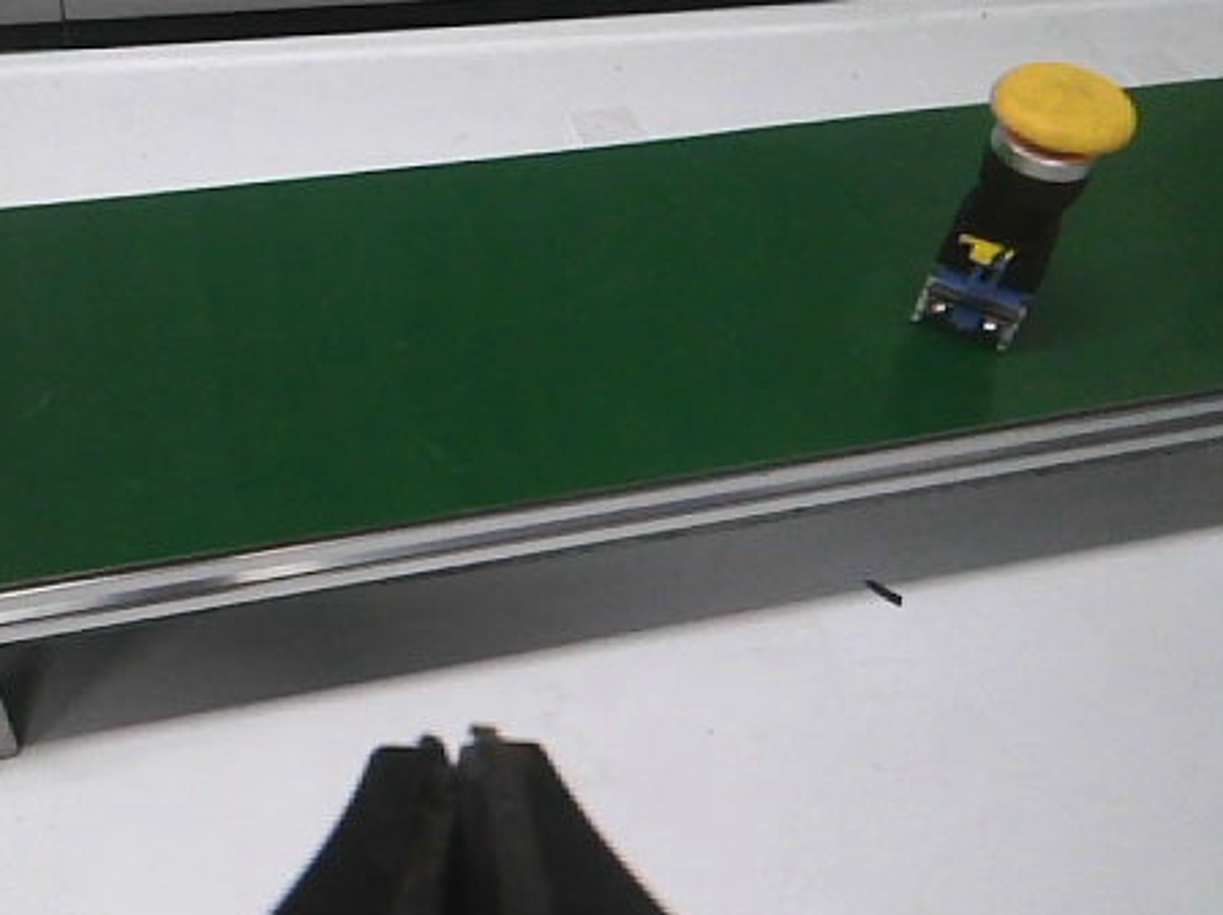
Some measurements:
Compute the depth of the yellow button in camera coordinates. A rough figure will do.
~365 mm
Set the gripper width for the yellow button: how wide is it? A rough figure will do.
~37 mm
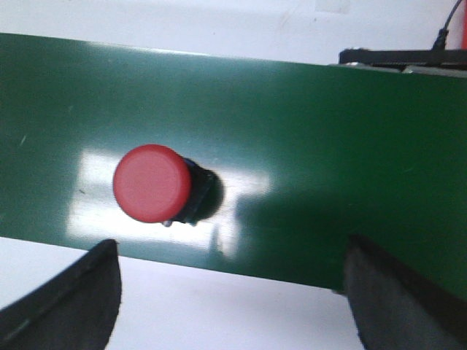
Compute the depth of the red button in camera coordinates. A rough figure will do.
~146 mm
Set the gripper width for the red button: how wide is it? A rough figure will do.
~32 mm
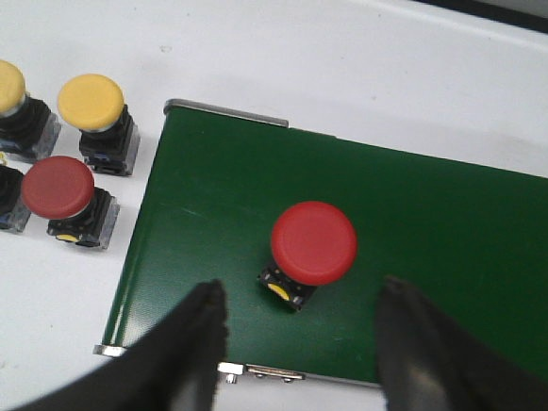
Compute the depth of the yellow button at (x=91, y=99) in camera coordinates. A rough figure will do.
~283 mm
